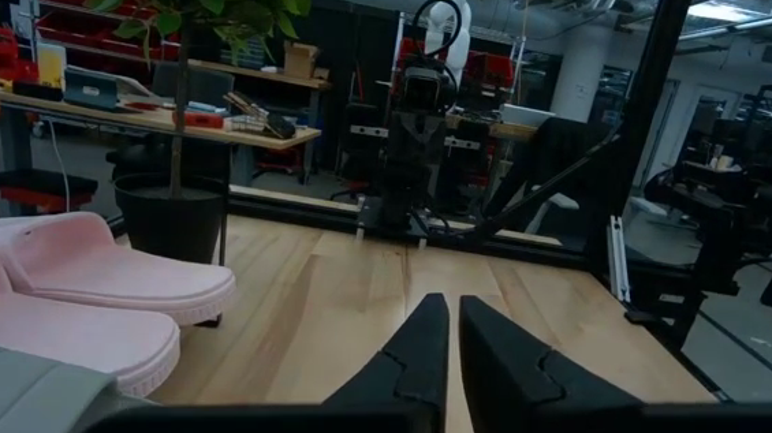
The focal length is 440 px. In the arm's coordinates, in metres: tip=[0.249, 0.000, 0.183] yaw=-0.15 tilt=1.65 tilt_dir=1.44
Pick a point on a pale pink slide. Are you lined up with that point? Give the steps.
Pale pink slide: at (66, 264)
Where the gripper would land if lowered vertically: below the picture
Gap right in the picture ~ -0.273 m
Gap up in the picture ~ 0.231 m
Picture right, in the arm's axes = (cos(yaw), sin(yaw)) = (cos(-0.15), sin(-0.15)) = (0.989, -0.149)
Picture up, in the arm's axes = (-sin(yaw), cos(yaw)) = (0.149, 0.989)
Move = gap right * picture right + gap up * picture up = -0.273 * (0.989, -0.149) + 0.231 * (0.149, 0.989) = (-0.236, 0.269) m
Goal = tip + move = (0.249, 0.000) + (-0.236, 0.269) = (0.013, 0.269) m
Length of the move = sqrt((-0.236)**2 + 0.269**2) = 0.358 m
Lined up (within 0.02 m)? 0.358 >= 0.02, so no
